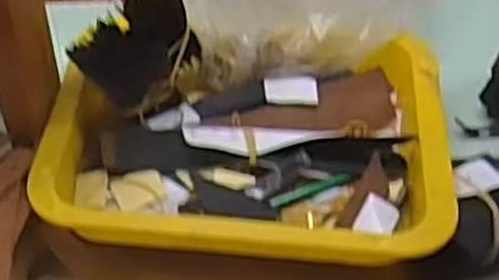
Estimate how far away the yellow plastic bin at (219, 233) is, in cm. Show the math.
Edge pixels: (27, 188), (450, 147)
Actual size ≈ 28.5 cm
Apparent size = √((450 - 27)² + (188 - 147)²) = 425 px
Focal length ≈ 760 px
Distance from the camera = focal length × actual size / apparent size = 760 × 28.5 / 425 = 51.0 cm
